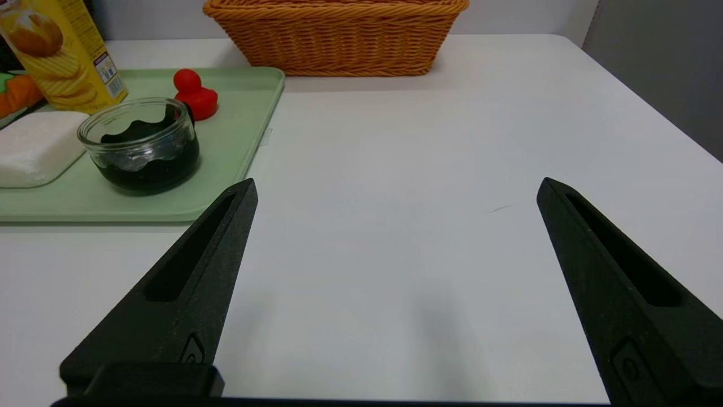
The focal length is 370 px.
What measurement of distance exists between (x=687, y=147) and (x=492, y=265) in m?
0.247

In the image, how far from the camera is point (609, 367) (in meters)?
0.080

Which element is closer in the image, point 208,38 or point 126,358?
point 126,358

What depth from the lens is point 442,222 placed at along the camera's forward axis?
0.849 feet

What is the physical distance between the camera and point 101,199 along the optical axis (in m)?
0.281

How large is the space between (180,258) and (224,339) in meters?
0.130

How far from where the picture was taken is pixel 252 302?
213mm

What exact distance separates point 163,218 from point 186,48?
38.6cm

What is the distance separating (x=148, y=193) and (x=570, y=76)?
474mm

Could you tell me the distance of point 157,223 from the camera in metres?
0.263

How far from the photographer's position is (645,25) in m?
0.583

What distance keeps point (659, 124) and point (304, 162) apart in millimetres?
346

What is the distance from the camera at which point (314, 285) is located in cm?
22.1

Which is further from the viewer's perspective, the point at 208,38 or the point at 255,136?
the point at 208,38

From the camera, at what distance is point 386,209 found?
0.887 feet

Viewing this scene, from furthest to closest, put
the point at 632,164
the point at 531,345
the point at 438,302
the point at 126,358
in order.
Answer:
the point at 632,164, the point at 438,302, the point at 531,345, the point at 126,358

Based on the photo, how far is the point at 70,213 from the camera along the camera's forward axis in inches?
10.66

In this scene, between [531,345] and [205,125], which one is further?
[205,125]

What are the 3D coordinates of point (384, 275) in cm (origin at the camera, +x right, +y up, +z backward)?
(1.3, -4.2, -22.6)

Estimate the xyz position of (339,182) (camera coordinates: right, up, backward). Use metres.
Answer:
(-0.020, 0.019, -0.295)

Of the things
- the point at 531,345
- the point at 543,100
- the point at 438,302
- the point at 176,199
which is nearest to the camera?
the point at 531,345

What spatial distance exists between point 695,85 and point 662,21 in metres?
0.136

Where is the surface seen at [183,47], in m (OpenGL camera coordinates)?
(-0.270, 0.237, -0.543)
